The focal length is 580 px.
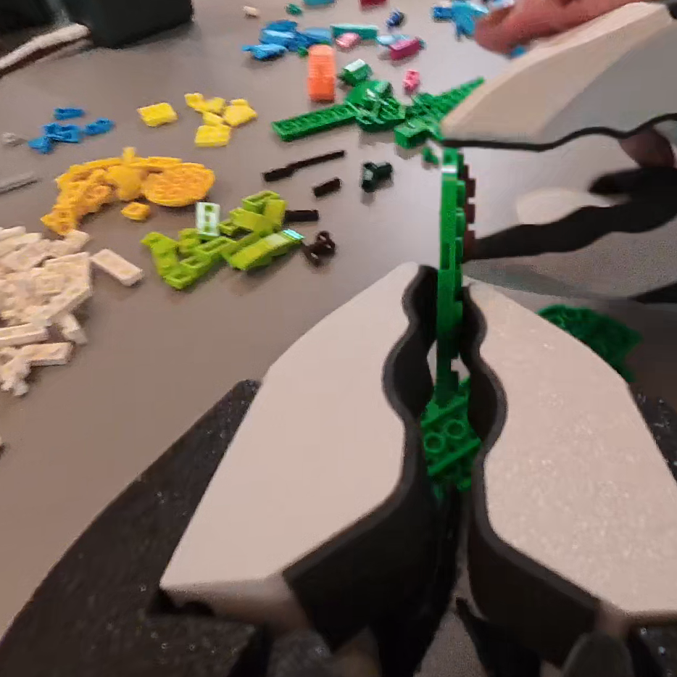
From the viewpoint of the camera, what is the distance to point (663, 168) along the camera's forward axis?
6.64 inches

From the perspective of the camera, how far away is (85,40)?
44.2 cm

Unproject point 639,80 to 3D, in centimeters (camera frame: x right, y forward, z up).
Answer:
(7.0, 12.2, 6.0)

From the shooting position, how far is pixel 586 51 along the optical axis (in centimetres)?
12.0

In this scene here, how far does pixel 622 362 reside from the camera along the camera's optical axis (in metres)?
0.184

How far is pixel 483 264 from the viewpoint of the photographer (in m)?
0.150

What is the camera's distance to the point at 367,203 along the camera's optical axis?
11.18 inches

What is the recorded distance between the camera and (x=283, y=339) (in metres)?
0.231

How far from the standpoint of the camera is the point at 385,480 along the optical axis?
0.254 feet

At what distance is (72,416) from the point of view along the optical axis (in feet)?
0.720
